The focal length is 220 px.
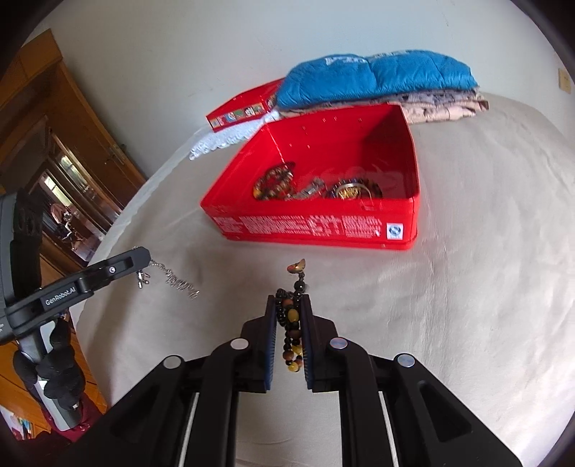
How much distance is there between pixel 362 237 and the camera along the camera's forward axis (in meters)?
0.21

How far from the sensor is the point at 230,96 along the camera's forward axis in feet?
2.47

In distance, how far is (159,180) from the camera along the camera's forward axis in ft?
2.12

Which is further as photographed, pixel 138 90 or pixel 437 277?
pixel 138 90

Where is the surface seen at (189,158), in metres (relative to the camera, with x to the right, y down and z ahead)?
(-0.321, -0.284, 0.639)

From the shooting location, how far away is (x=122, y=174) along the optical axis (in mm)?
1262

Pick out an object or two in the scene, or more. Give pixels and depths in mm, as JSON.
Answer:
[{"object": "open red box", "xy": [316, 230], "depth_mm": 223}]

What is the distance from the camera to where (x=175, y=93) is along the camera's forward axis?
782 mm

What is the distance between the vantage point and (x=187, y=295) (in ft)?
0.90

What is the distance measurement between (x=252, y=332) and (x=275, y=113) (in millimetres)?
560

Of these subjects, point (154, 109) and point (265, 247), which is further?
point (154, 109)

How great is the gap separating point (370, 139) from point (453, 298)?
295 mm

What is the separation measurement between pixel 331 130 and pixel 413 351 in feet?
1.17

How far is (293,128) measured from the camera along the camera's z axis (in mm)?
369

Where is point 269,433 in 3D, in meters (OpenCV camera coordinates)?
(-0.016, 0.165, 0.140)

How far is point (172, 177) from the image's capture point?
59.3 cm

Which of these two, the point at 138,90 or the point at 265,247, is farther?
the point at 138,90

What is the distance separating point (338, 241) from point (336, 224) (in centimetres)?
2.7
